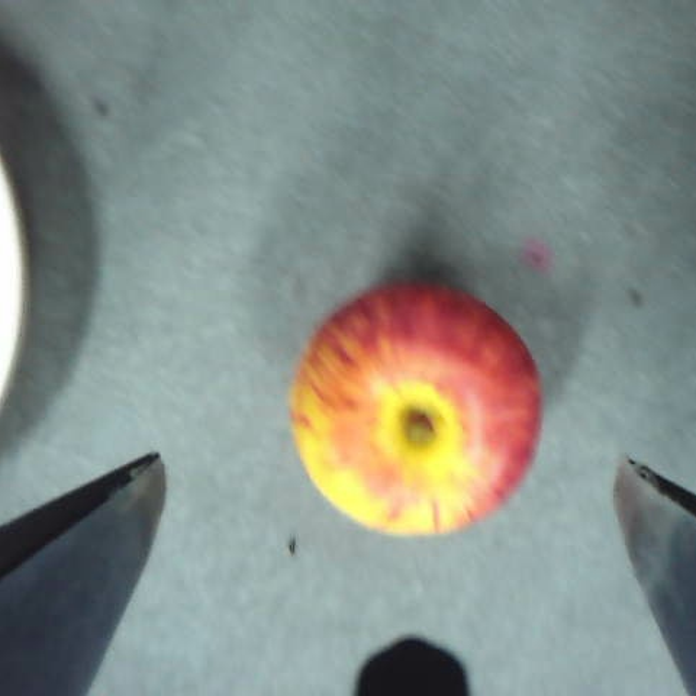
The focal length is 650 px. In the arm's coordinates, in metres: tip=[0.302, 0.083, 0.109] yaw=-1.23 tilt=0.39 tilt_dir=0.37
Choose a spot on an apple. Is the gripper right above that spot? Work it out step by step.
Apple: pixel (416, 409)
Spot straight below the gripper: (404, 446)
Offset right in the image ~ 0.002 m
Offset up in the image ~ 0.010 m
Image right, in the arm's axes = (cos(yaw), sin(yaw)) = (cos(-1.23), sin(-1.23)) = (0.334, -0.942)
Image up, in the arm's axes = (-sin(yaw), cos(yaw)) = (0.942, 0.334)
Move = offset right * image right + offset up * image up = 0.002 * (0.334, -0.942) + 0.010 * (0.942, 0.334) = (0.010, 0.001) m
Goal = tip + move = (0.302, 0.083) + (0.010, 0.001) = (0.312, 0.084) m
Distance to move = sqrt(0.010**2 + 0.001**2) = 0.010 m
Lined up (within 0.02 m)? 0.010 < 0.02, so yes
